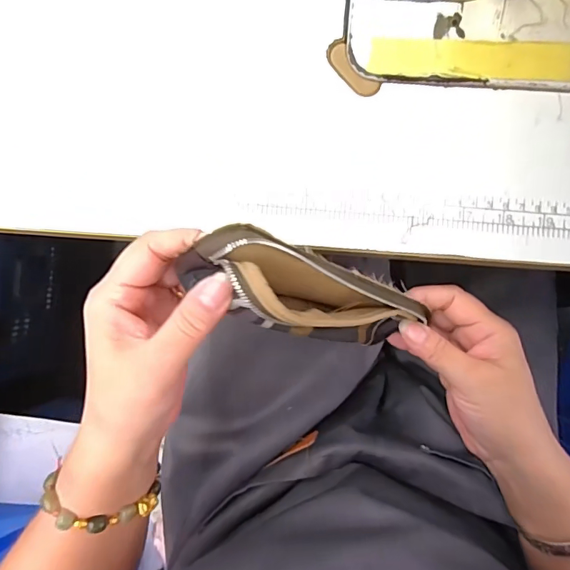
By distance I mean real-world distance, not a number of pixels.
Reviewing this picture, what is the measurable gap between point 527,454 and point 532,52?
10.07 inches

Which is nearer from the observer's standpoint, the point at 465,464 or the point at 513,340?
the point at 513,340

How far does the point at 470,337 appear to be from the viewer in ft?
1.005

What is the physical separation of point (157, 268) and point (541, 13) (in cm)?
28.7

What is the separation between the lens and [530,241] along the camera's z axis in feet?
0.920

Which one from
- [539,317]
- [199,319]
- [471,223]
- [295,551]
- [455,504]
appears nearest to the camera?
[199,319]

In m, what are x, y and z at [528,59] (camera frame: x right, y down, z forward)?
(0.156, -0.144, 0.282)

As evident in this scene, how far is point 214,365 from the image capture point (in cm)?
39.7

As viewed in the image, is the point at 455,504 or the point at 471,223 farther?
the point at 455,504

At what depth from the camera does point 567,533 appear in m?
0.279

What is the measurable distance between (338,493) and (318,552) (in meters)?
0.062

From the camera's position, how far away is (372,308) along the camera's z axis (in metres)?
0.281

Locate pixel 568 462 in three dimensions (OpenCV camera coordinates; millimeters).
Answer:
(186, 117, 287)

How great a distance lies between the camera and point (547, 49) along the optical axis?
281mm

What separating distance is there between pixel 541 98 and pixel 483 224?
88mm

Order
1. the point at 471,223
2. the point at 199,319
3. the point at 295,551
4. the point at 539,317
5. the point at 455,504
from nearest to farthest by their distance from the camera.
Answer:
1. the point at 199,319
2. the point at 295,551
3. the point at 471,223
4. the point at 455,504
5. the point at 539,317

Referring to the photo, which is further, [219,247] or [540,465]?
[540,465]

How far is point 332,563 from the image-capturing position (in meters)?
0.244

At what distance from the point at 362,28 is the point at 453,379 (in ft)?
0.785

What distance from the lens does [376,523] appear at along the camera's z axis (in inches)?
11.00

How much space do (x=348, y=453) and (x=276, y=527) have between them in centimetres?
9.3

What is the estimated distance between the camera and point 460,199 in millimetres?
286

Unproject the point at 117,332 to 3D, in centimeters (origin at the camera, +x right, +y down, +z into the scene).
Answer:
(-8.8, 2.5, 23.7)
